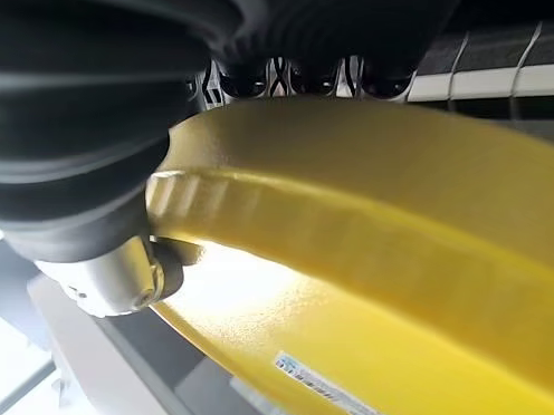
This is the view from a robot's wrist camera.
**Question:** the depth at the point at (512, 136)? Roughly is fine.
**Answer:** About 7 cm.

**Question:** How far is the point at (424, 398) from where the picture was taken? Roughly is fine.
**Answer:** I'd say 14 cm.

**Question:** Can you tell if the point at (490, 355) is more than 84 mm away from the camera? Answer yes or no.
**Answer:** no

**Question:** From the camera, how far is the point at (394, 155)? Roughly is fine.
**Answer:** Somewhere near 7 cm.

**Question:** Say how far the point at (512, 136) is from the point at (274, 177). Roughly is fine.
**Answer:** About 5 cm.

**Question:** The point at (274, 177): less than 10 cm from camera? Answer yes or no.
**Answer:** yes

